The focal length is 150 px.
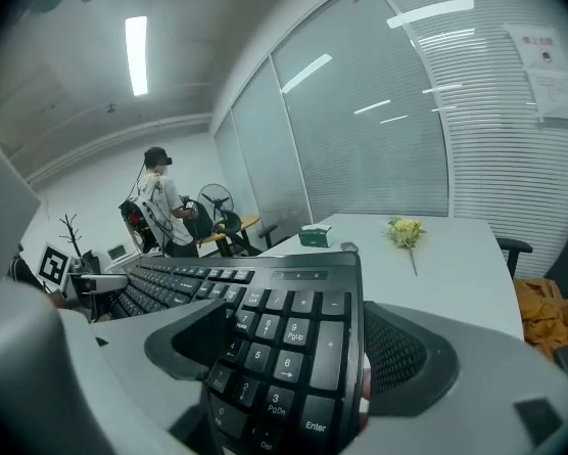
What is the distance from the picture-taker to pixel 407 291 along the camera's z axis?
328mm

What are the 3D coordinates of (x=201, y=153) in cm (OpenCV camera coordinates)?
(-166.2, -146.9, 275.3)

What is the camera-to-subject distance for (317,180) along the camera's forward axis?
1247 millimetres

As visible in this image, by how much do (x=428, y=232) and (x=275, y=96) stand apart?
1612 millimetres

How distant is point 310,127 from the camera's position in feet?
3.569

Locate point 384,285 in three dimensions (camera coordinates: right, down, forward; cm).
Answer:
(29.0, 17.0, 38.1)

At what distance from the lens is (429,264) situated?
0.374m

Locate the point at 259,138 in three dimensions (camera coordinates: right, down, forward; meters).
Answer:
(-0.285, -1.023, 1.632)

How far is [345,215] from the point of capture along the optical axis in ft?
3.598

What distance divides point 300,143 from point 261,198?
1.049 meters

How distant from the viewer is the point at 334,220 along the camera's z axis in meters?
1.055

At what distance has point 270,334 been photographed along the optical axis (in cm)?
7.4

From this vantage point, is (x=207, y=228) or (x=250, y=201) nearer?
(x=207, y=228)

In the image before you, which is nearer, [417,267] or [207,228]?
[417,267]

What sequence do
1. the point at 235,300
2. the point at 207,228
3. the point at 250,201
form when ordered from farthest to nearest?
the point at 250,201, the point at 207,228, the point at 235,300

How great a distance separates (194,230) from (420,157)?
199.1 cm

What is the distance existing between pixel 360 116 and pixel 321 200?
2.364 feet

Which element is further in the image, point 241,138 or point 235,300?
point 241,138

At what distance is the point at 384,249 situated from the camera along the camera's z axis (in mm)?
538

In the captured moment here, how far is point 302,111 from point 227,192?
2078mm

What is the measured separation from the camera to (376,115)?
694 millimetres

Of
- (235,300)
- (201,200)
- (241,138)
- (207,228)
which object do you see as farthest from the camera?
(201,200)

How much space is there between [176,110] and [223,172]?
1583mm
